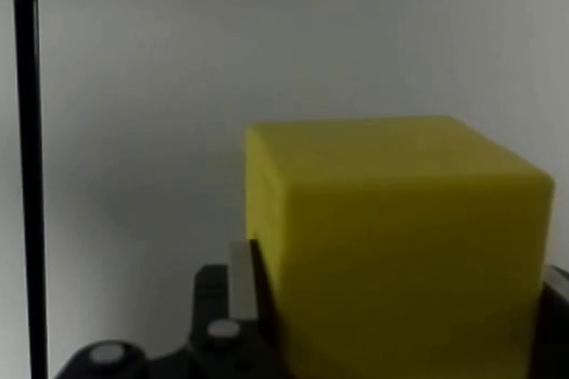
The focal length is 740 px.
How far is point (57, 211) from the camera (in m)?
0.245
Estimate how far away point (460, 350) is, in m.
0.146
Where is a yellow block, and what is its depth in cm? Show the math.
Pixel: (397, 210)
Edges: (268, 275), (542, 264)
Size in pixels = √((542 − 268)² + (275 − 264)²) = 274 px
Real size ≈ 5.2 cm
Depth = focal length × real size / size in pixels = 740 × 5.2 / 274 = 14.0 cm
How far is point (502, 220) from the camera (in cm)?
13.8
